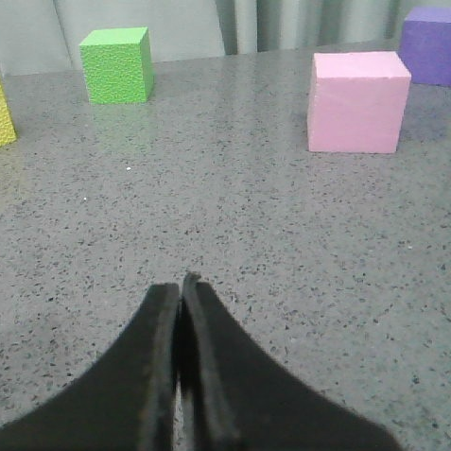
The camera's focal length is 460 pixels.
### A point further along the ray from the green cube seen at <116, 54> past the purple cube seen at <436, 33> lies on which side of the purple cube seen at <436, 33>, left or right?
Right

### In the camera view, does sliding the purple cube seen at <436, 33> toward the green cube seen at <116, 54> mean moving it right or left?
Left

